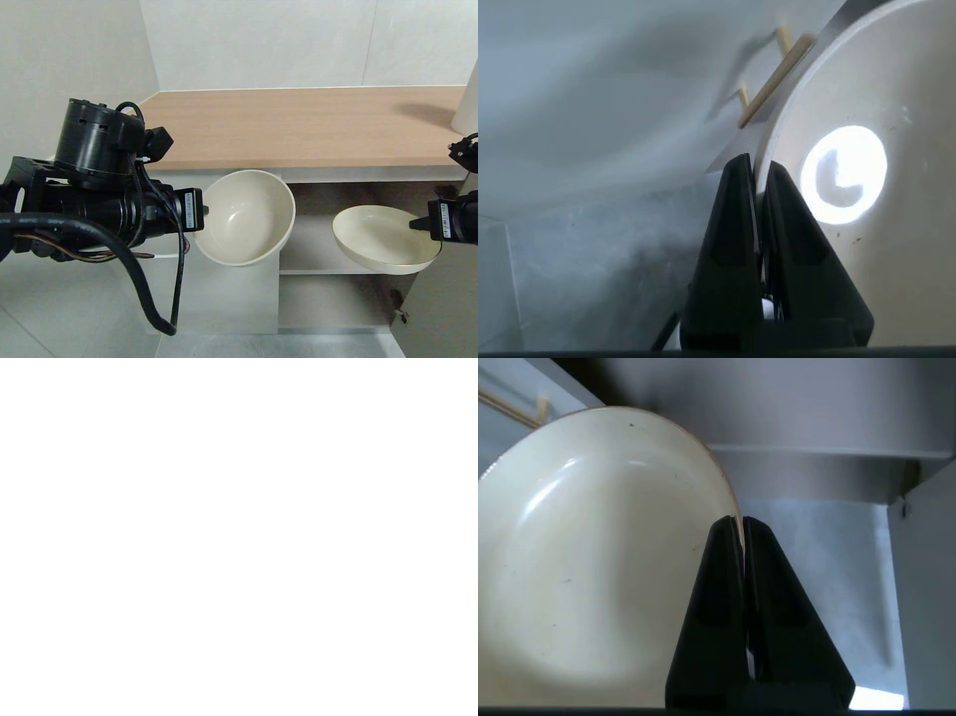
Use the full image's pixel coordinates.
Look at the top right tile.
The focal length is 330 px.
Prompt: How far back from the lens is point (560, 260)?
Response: approximately 742 millimetres

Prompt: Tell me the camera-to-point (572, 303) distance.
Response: approximately 737 millimetres

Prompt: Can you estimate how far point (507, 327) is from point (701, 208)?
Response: approximately 481 millimetres

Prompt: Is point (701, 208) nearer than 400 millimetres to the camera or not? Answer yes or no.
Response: no

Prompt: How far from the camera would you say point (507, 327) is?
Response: approximately 657 millimetres

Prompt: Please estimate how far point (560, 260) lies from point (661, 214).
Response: approximately 248 millimetres

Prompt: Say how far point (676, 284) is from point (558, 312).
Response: approximately 265 millimetres

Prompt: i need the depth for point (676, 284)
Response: approximately 809 millimetres

